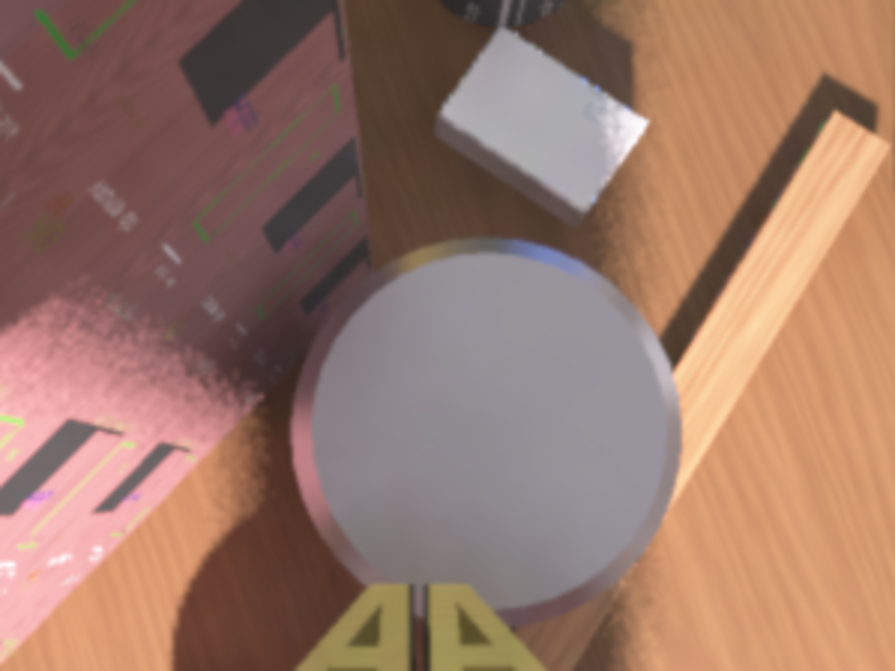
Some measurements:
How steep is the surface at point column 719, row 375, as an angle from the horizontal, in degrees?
0
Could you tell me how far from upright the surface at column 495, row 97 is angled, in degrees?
90
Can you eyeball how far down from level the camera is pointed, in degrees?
81
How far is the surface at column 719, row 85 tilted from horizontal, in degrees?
0
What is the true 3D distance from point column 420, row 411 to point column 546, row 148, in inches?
5.1
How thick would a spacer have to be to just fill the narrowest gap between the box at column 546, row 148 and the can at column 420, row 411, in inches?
1.5
